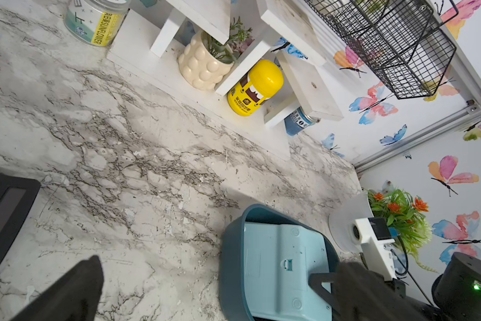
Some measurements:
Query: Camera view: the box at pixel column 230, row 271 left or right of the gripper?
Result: right
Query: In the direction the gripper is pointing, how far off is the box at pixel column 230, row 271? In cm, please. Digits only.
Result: 17.1
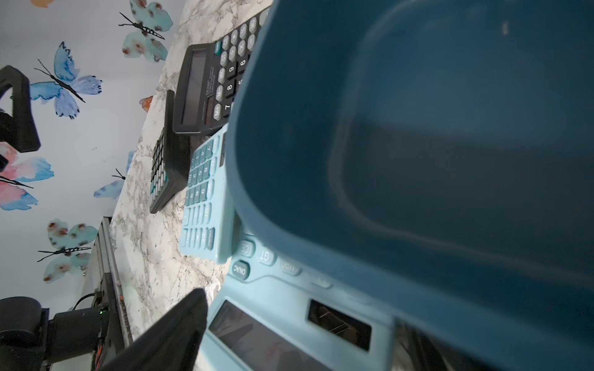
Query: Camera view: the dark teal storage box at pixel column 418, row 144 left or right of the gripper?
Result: right
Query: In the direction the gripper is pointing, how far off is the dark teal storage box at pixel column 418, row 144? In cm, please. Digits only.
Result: 4.6
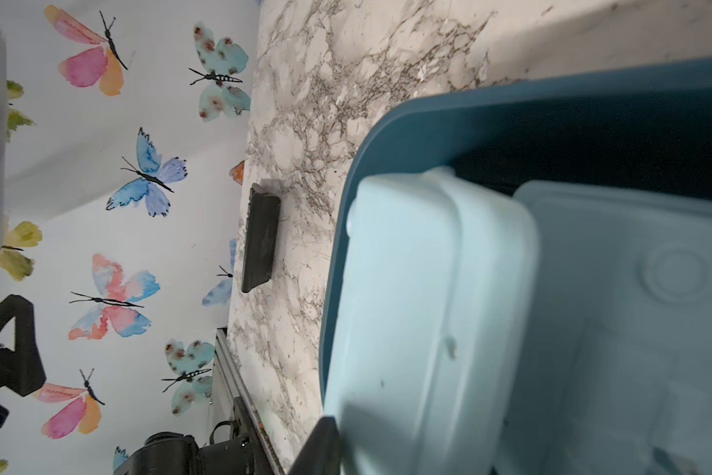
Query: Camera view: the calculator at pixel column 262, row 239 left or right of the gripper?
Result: left
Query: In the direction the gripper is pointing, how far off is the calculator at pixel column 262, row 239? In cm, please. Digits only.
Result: 31.8
